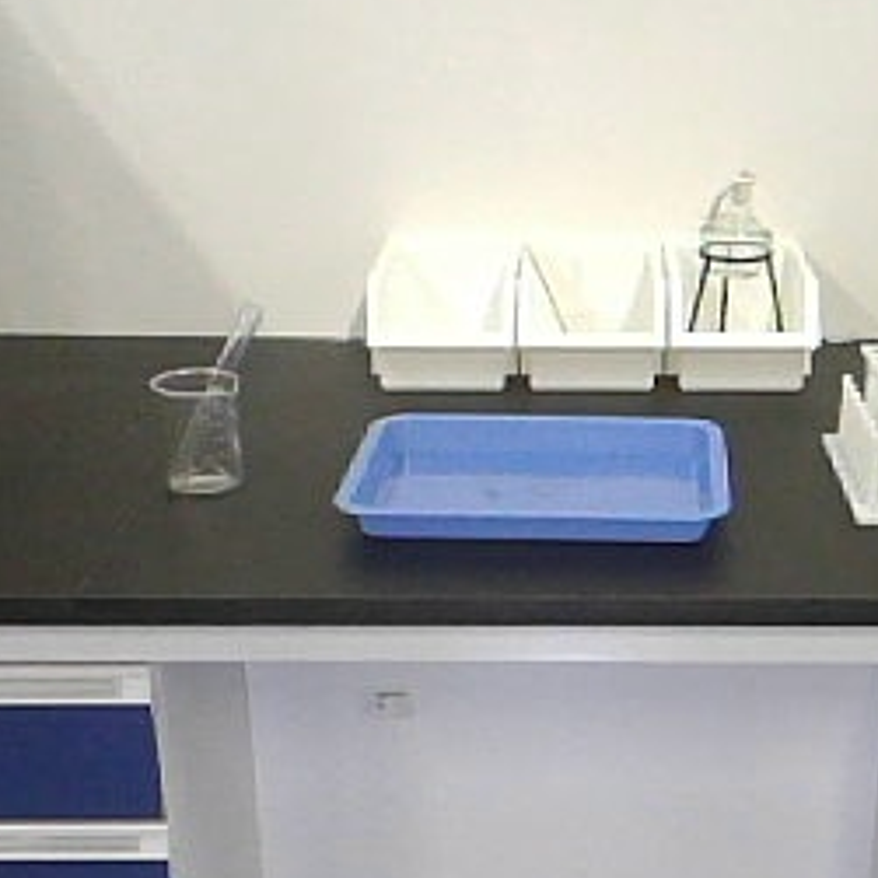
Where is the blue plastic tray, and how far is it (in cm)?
(561, 466), 160.0 cm
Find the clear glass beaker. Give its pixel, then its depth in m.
(201, 400), 1.490 m
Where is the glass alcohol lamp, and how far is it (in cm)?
(736, 243), 188.8 cm
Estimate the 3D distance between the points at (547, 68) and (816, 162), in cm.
31.2
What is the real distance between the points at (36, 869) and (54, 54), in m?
0.96
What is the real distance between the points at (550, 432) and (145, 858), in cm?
54.0
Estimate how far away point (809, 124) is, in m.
1.88
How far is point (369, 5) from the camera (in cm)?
183.9
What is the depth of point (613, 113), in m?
1.88
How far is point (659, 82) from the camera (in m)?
1.87
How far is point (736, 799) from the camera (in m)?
1.81
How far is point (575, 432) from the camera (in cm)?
160.4
